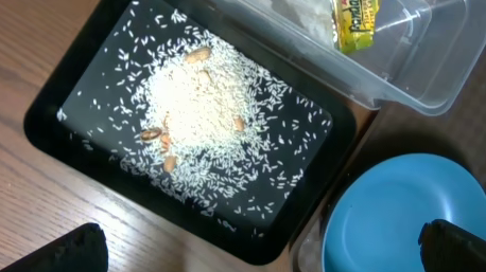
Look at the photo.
Q1. how far ahead along the gripper direction is the black tray @ (64, 143)
Give it in mm. Digits only.
A1. 222

Q2. How far sideways must you move the gripper to be aligned with the black tray @ (64, 143) (mm)? Digits only. Use signs: + is right.
A2. -195

